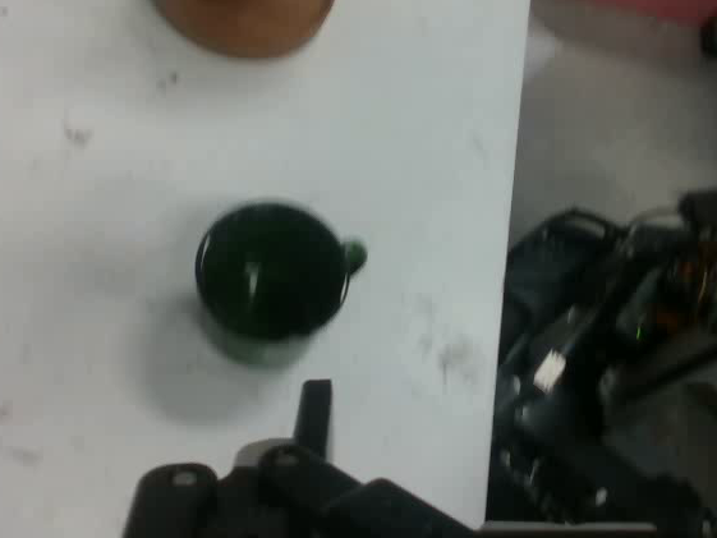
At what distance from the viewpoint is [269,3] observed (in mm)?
619

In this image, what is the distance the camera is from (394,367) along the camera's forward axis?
53.3 cm

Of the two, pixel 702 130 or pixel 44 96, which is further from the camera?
pixel 702 130

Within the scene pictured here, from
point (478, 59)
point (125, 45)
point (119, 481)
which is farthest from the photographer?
point (478, 59)

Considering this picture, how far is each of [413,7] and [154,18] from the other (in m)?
0.217

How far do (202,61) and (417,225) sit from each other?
0.207m

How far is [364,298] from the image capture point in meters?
0.549

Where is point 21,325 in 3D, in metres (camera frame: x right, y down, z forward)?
(-0.210, 0.035, 0.491)

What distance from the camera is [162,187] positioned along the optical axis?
0.548 m

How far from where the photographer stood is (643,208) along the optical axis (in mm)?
1351

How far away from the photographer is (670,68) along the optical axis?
4.915ft

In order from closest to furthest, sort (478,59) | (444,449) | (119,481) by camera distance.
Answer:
(119,481)
(444,449)
(478,59)

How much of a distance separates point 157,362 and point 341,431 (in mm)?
127

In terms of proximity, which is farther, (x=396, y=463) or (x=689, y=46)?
(x=689, y=46)

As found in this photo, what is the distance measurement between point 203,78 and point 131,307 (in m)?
0.191

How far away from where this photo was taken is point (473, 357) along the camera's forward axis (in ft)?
1.802

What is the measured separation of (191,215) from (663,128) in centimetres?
114.6

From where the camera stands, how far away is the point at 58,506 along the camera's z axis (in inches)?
17.96

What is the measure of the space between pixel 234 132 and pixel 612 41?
1136mm

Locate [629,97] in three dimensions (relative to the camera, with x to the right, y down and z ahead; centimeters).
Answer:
(50.7, -32.2, 144.7)

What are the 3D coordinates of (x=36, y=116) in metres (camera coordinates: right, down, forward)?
(-0.225, -0.107, 0.548)

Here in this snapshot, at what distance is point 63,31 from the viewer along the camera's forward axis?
0.580m
